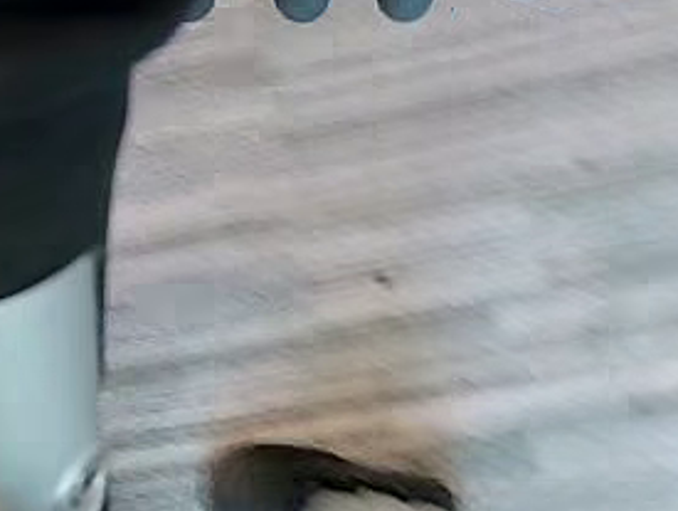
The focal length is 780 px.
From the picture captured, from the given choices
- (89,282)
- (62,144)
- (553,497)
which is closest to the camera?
(62,144)

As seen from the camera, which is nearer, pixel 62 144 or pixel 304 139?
pixel 62 144

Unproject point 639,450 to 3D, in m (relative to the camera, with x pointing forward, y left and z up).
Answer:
(0.586, -0.207, -0.132)

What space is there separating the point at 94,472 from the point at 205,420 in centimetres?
45.7

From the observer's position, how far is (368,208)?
617 mm

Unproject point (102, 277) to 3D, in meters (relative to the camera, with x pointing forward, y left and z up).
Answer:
(0.128, 0.039, -0.004)

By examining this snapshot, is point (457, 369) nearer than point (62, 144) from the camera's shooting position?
No

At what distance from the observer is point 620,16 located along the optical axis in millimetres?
626

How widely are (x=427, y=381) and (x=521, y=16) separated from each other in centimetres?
29.9

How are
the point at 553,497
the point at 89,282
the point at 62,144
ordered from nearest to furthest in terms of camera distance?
the point at 62,144 → the point at 89,282 → the point at 553,497

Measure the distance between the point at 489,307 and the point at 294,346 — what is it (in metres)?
0.149

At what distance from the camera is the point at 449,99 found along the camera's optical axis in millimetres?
624

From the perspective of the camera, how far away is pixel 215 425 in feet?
1.983

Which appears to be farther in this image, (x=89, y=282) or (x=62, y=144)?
(x=89, y=282)

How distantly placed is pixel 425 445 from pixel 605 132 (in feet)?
0.897

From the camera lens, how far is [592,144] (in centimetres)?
61.4

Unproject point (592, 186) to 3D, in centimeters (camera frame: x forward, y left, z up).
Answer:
(61.0, -19.1, 5.4)

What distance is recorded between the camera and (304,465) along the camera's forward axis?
0.570 meters

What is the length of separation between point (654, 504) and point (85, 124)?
584 mm

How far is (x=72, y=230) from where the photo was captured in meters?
0.096

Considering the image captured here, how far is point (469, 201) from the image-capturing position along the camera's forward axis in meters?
0.613

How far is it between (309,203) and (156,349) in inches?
6.58

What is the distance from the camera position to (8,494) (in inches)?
5.46
